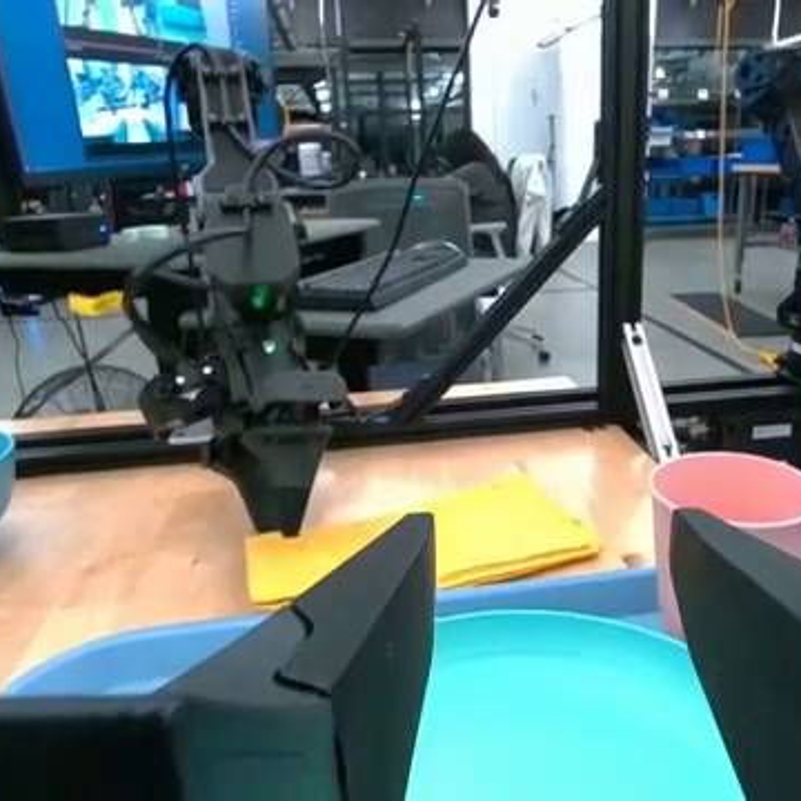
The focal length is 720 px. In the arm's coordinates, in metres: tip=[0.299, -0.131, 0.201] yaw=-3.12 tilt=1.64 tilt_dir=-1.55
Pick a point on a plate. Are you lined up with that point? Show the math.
Plate: pixel (541, 690)
Where the gripper would land if lowered straight down: below the image
Offset right in the image ≈ 0.022 m
Offset up in the image ≈ 0.211 m
Image right, in the arm's axes = (cos(yaw), sin(yaw)) = (cos(-3.12), sin(-3.12)) = (-1.000, -0.022)
Image up, in the arm's axes = (-sin(yaw), cos(yaw)) = (0.022, -1.000)
Move = offset right × image right + offset up × image up = 0.022 × (-1.000, -0.022) + 0.211 × (0.022, -1.000) = (-0.017, -0.211) m
Goal = tip + move = (0.299, -0.131) + (-0.017, -0.211) = (0.282, -0.342) m
Length of the move = √((-0.017)² + (-0.211)²) = 0.212 m
Lined up (within 0.02 m)? 0.212 ≥ 0.02, so no
